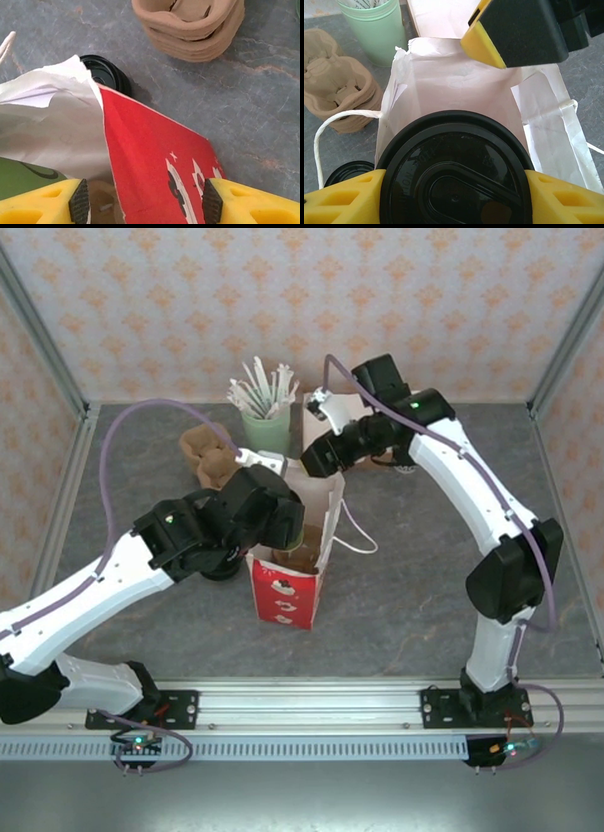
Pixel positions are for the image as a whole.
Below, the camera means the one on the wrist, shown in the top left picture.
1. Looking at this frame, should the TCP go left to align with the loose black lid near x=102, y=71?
yes
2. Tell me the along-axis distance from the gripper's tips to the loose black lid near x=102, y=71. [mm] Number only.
276
